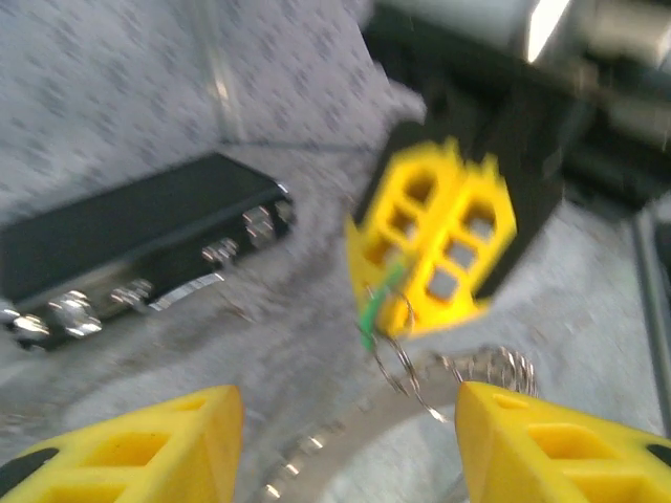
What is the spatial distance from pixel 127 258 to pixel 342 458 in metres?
0.27

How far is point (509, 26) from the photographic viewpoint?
10.9 centimetres

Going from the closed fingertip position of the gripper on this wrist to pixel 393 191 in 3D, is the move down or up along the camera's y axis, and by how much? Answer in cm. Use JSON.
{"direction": "up", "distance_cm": 5.3}

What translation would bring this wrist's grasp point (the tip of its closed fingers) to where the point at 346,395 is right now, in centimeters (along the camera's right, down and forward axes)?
(0.3, 7.5, 22.1)

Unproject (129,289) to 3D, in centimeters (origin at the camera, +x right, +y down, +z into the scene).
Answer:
(-20.3, 3.6, 39.3)

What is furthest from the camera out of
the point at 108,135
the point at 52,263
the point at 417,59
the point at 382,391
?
the point at 108,135

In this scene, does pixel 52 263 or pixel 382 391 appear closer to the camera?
pixel 382 391

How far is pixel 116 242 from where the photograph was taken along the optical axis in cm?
40.6

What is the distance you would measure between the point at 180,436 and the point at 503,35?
12.0 cm

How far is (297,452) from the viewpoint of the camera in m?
0.28

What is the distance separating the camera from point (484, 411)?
75 millimetres

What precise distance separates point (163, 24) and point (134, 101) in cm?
15.3

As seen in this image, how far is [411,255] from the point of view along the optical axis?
0.409 feet

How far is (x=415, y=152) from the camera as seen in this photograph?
12.0cm

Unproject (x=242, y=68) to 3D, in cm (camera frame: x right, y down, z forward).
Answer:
(-19.3, -36.3, 80.8)

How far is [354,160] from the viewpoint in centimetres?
68.2

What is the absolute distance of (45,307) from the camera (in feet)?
1.17

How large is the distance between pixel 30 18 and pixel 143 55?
0.564ft

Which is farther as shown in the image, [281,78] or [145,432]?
[281,78]

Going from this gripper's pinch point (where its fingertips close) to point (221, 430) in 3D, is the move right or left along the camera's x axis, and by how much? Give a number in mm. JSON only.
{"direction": "left", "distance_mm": 25}

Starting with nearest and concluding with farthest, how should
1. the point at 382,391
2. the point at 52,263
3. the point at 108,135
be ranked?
the point at 382,391 → the point at 52,263 → the point at 108,135

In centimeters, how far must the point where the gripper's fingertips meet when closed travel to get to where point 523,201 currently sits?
6.9

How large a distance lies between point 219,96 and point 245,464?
75.8 cm

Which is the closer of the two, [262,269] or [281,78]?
[262,269]

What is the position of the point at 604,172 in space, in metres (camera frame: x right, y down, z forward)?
(0.081, -0.024, 0.125)

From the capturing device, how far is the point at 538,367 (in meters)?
0.32

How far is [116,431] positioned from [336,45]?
0.74 metres
